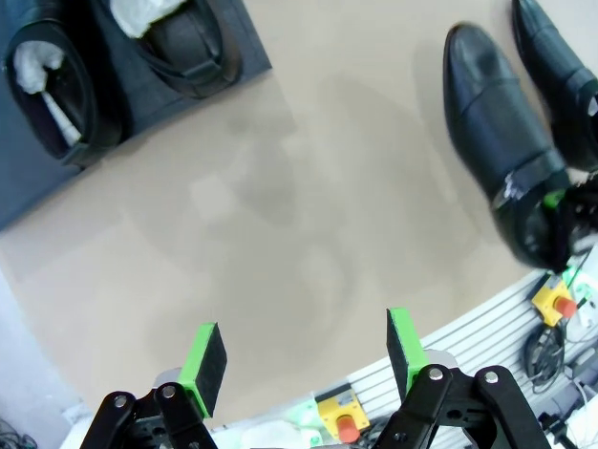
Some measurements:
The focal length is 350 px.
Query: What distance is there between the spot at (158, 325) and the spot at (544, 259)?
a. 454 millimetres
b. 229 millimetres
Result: a. 454 millimetres
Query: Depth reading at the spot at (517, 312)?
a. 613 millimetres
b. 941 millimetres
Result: a. 613 millimetres
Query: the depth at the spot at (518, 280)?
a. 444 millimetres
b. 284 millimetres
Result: a. 444 millimetres
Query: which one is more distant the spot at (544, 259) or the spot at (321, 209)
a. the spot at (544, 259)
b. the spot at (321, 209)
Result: b. the spot at (321, 209)
